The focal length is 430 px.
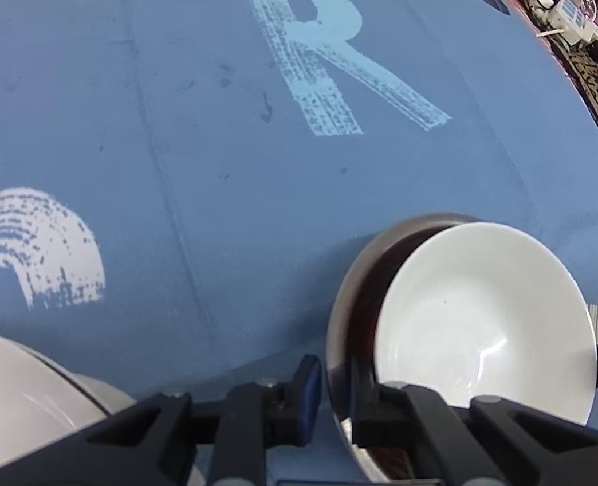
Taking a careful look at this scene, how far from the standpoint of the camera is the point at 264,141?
0.782 ft

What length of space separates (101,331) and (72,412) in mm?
40

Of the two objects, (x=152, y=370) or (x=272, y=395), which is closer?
(x=272, y=395)

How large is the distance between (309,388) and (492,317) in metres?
0.104

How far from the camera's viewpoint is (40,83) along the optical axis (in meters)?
0.211

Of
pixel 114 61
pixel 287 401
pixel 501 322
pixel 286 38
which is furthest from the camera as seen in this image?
pixel 286 38

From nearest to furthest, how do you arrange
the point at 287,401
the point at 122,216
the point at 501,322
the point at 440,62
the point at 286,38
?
the point at 287,401, the point at 501,322, the point at 122,216, the point at 286,38, the point at 440,62

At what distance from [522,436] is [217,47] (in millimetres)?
271

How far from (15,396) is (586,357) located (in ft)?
0.791

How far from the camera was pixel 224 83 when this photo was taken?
9.73 inches

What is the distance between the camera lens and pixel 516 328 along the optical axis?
17.3 centimetres

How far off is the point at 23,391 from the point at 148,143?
0.138 m

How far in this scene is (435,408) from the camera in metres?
0.086

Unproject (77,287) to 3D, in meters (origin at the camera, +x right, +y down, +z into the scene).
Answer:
(-0.103, 0.019, 0.178)

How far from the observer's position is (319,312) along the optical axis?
0.208 m

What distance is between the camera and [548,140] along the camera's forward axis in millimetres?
335

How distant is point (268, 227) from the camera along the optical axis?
21.9cm

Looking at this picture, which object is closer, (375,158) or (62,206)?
(62,206)

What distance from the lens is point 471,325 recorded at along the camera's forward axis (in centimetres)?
17.4

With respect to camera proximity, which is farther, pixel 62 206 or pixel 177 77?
pixel 177 77

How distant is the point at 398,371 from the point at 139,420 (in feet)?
0.356

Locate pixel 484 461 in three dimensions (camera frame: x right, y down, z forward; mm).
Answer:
(31, 37, 61)

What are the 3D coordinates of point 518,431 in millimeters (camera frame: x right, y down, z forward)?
(42, 37, 70)
